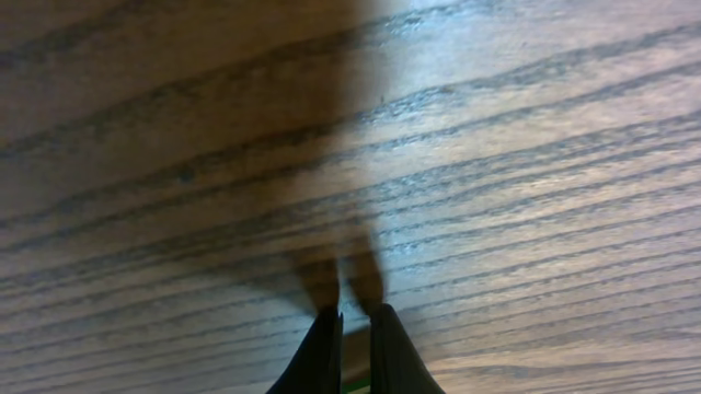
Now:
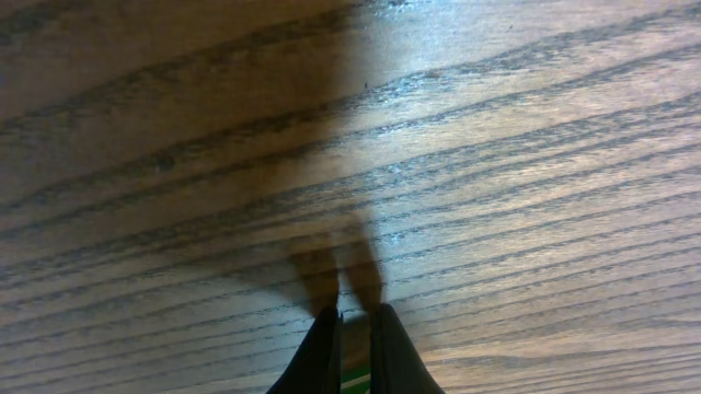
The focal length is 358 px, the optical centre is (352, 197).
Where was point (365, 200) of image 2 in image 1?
[379, 211]
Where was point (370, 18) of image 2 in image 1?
[387, 35]
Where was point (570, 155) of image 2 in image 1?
[582, 168]
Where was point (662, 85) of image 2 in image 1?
[674, 100]
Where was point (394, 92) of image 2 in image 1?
[409, 106]
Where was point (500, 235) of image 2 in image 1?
[511, 246]
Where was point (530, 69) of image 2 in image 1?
[543, 84]
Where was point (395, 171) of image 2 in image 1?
[409, 183]
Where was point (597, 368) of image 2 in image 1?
[608, 379]
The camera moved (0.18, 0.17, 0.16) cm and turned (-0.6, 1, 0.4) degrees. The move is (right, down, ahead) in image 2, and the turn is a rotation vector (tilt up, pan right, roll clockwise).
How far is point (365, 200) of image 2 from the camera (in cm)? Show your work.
Match in image 1: (379, 211)
Lens distortion: small
Without the rotation = (379, 211) rotated by (0.6, -1, -0.4) degrees = (373, 207)
Parallax in x = 373 - 365 = 8 px, too small to triangulate
Depth by eye: about 8.3 cm
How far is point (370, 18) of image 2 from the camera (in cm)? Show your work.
Match in image 1: (387, 35)
Lens distortion: small
Without the rotation = (387, 35) rotated by (0.6, -1, -0.4) degrees = (380, 30)
Parallax in y = 30 - 18 = 12 px
Pixels from centre = 30 - 197 = -167 px
Depth = (focal length * move down - pixels from centre * move ahead) / parallax = (358 * 0.17 - (-167) * 0.16) / 12 = (60.86 - (-26.72)) / 12 = 87.58 / 12 = 7.3 cm
